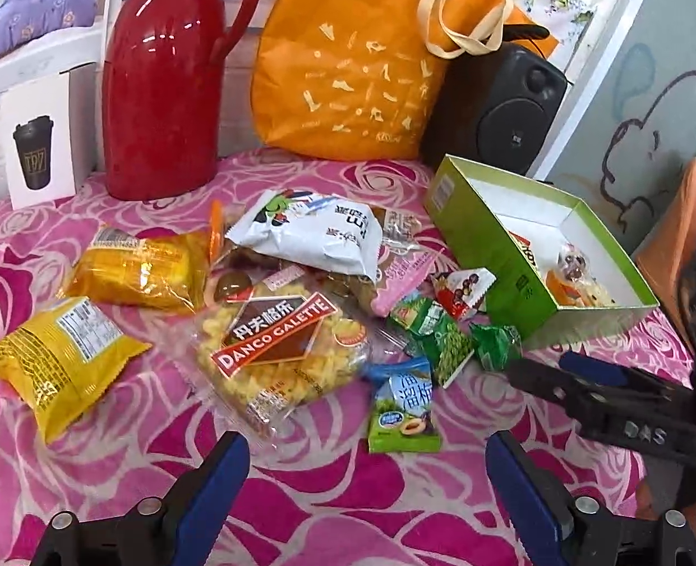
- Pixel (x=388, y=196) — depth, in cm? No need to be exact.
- Approximately 38 centimeters.
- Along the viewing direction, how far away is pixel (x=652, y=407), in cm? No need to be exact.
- Approximately 10 centimeters.
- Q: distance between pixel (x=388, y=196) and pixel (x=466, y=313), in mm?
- Approximately 178 millimeters.
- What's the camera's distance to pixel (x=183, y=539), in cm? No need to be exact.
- Approximately 6 centimeters.
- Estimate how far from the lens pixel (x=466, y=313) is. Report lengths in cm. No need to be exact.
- Approximately 26 centimeters.
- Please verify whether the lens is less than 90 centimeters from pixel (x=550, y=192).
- Yep.
